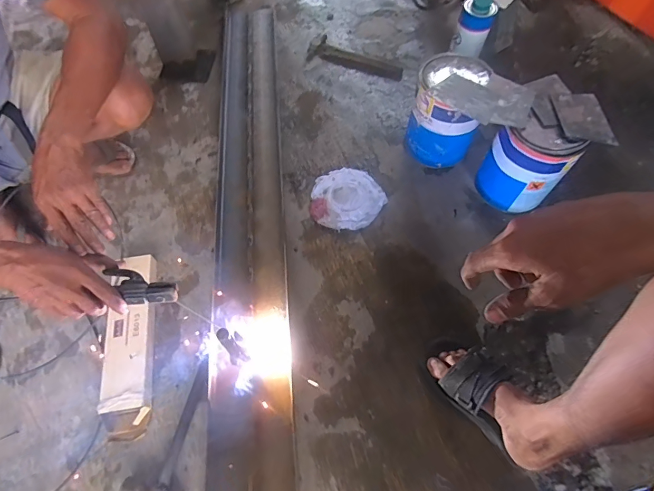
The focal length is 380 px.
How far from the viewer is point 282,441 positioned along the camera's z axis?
66.5 centimetres

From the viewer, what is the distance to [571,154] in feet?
2.398

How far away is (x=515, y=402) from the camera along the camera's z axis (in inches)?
24.31

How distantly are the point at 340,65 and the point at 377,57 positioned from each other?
0.115 m

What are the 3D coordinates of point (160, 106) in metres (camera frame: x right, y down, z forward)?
(-0.454, -0.377, 1.048)

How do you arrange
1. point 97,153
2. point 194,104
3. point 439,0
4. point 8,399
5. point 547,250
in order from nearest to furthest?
1. point 547,250
2. point 8,399
3. point 97,153
4. point 194,104
5. point 439,0

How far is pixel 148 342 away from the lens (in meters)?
0.751

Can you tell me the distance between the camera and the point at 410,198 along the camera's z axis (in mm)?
924

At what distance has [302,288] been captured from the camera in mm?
820

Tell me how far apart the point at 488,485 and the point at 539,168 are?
58.8 cm

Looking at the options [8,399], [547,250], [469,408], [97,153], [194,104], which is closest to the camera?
[547,250]

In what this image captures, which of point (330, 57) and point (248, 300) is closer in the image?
point (248, 300)

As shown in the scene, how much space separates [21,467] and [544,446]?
0.874m

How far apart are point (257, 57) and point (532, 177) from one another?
80.4 centimetres

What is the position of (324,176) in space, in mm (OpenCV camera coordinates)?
(-6, -166, 931)

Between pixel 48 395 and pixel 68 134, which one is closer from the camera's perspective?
pixel 68 134

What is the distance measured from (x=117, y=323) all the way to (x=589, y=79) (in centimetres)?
131.3

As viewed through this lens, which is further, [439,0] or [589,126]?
[439,0]

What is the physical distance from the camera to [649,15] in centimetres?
113.7

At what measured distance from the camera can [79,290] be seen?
1.723 feet

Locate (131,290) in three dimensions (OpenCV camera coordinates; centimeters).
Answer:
(-28.6, 6.5, 56.3)

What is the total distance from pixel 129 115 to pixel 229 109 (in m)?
0.373

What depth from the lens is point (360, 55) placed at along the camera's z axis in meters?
1.125
